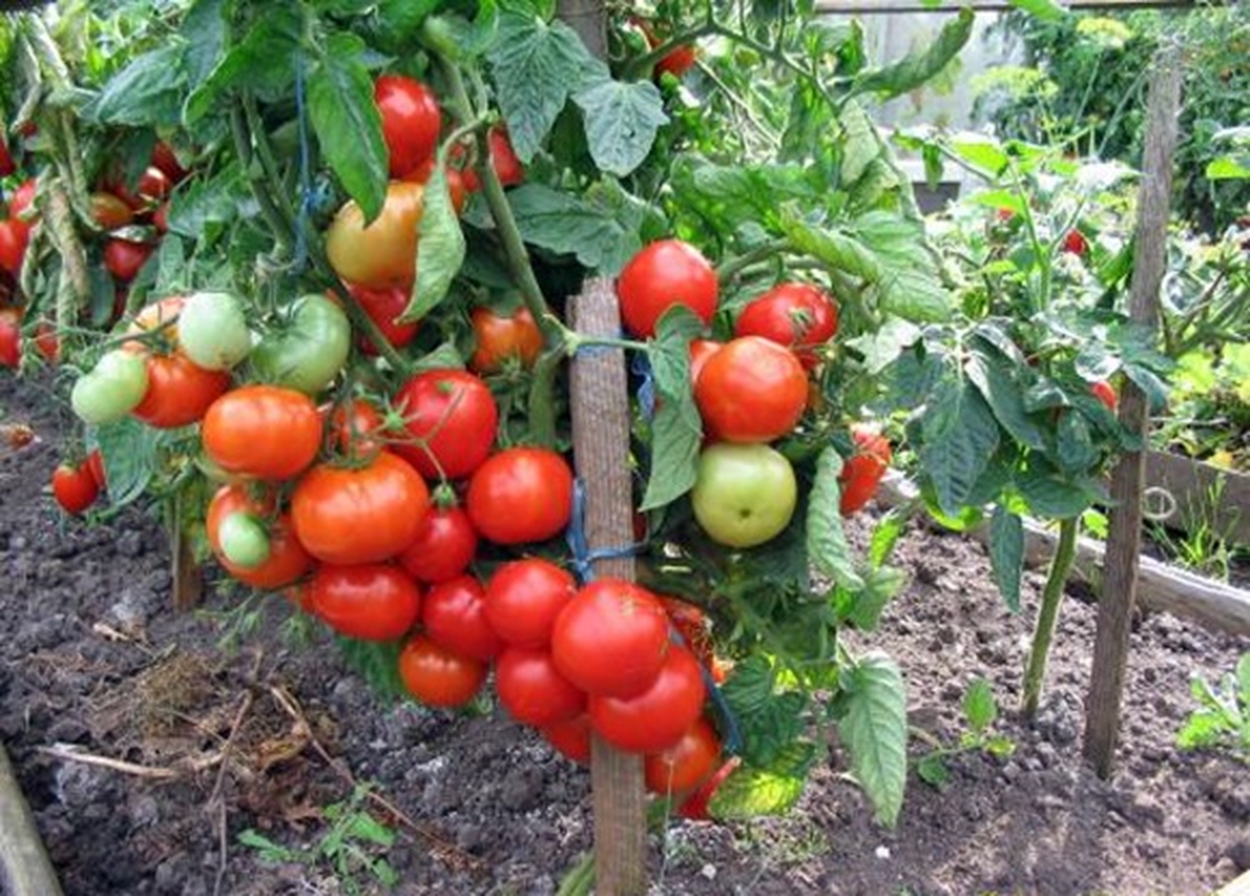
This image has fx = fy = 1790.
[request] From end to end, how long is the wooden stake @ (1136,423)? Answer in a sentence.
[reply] Measured along its longest side, the wooden stake @ (1136,423) is about 0.7 metres.
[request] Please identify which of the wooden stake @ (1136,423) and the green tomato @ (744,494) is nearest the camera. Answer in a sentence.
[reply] The wooden stake @ (1136,423) and the green tomato @ (744,494) differ in depth, and the closer of them is the green tomato.
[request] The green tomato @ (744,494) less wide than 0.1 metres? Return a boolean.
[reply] true
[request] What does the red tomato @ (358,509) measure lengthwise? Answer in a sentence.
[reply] In real life, the red tomato @ (358,509) is about 0.1 metres long.
